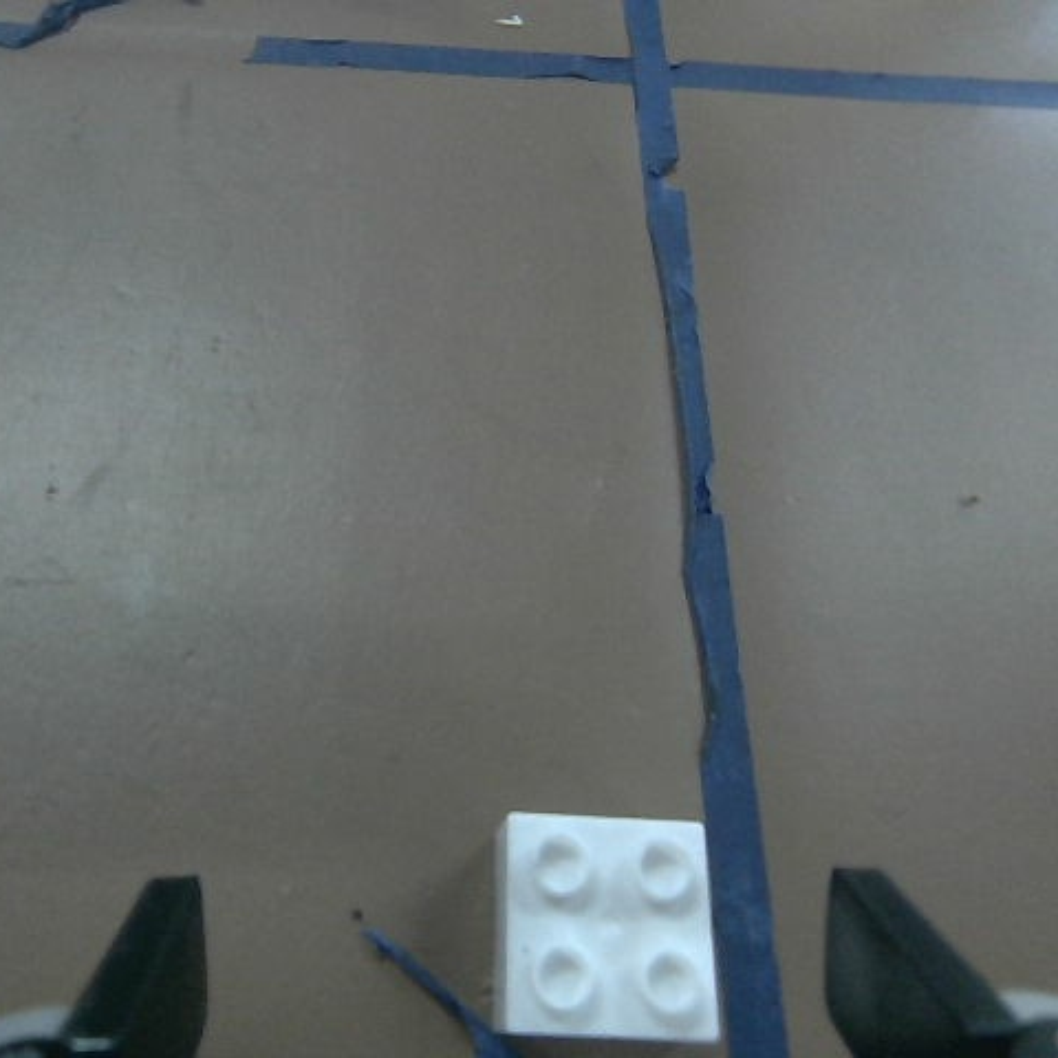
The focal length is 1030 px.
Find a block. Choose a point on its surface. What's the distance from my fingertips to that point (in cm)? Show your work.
Where the fingertips would meet: at (509, 898), depth ≈ 16.0 cm
Block: at (602, 898), depth ≈ 15.9 cm
Forward = object depth − fingertip depth = 15.9 − 16.0 = -0.1 cm
Right of the fingertips ≈ 1.4 cm
Down from the fingertips ≈ 0.0 cm
Straight-line distance = √(forward² + right² + down²) = √((-0.1)² + 1.4² + 0.0²) = 1.4 cm
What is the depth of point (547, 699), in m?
0.20
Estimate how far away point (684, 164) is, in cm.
25.9
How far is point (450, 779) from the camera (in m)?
0.19
